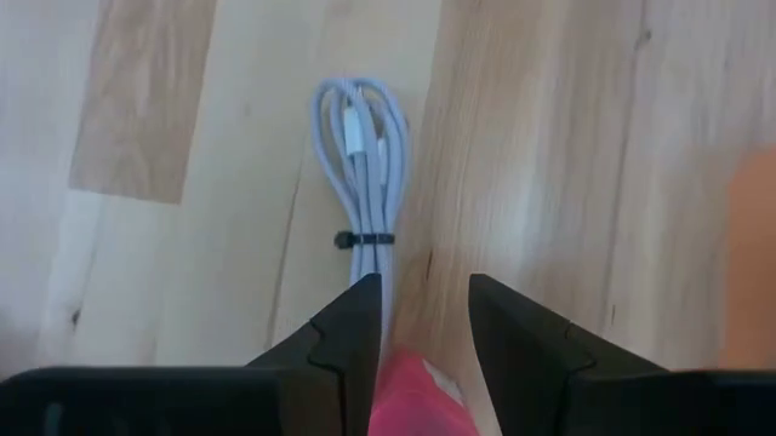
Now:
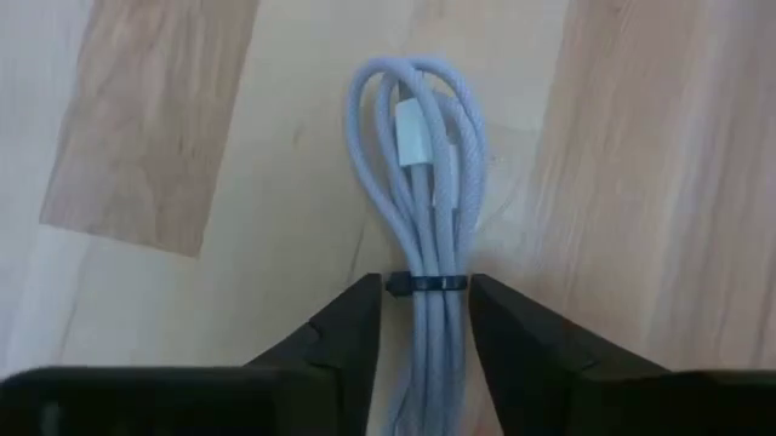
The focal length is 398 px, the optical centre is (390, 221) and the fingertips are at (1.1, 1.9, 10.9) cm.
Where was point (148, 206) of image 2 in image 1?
[142, 172]
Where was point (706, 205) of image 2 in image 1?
[558, 154]
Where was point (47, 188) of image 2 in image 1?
[72, 162]
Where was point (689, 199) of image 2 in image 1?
[544, 150]
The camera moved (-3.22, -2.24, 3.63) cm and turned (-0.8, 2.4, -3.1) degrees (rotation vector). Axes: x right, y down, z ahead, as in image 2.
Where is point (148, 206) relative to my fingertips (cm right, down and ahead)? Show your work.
In image 1: (142, 172)
Lens distortion: small
Corrected for the turn = (142, 172) rotated by (0.8, -2.4, 3.1) degrees = (121, 151)
Shift in y = 151 - 206 = -55 px
Pixels from centre = 151 - 221 = -70 px
Depth = (focal length × move down - pixels from centre × move ahead) / shift = (398 × (-2.24) - (-70) × 3.63) / (-55) = (-891.52 - (-254.1)) / (-55) = -637.42 / (-55) = 11.6 cm
Right of the camera = (x - centre x) × depth / focal length = (148 - 390) × 11.6 / 398 = -7.1 cm
Down from the camera = (y - centre y) × depth / focal length = (206 - 221) × 11.6 / 398 = -0.4 cm
From the fingertips = (right, down, depth) - fingertips = (-7.1, -0.4, 11.6) - (1.1, 1.9, 10.9) = (-8.2, -2.3, 0.7) cm
Would closing now pinch that exact spot? no
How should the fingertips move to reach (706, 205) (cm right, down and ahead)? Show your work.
In image 1: (558, 154)
Lens distortion: small
Corrected for the turn = (558, 154) rotated by (0.8, -2.4, 3.1) degrees = (543, 158)
Shift in x = 543 - 706 = -163 px
Pixels from centre = 543 - 390 = 153 px
Depth = (focal length × move right - pixels from centre × move ahead) / shift = (398 × (-3.22) - 153 × 3.63) / (-163) = (-1281.56 - 555.39) / (-163) = -1836.95 / (-163) = 11.3 cm
Right of the camera = (x - centre x) × depth / focal length = (706 - 390) × 11.3 / 398 = 9.0 cm
Down from the camera = (y - centre y) × depth / focal length = (205 - 221) × 11.3 / 398 = -0.5 cm
From the fingertips = (right, down, depth) - fingertips = (9.0, -0.5, 11.3) - (1.1, 1.9, 10.9) = (7.9, -2.4, 0.4) cm
Would closing now pinch that exact spot? no
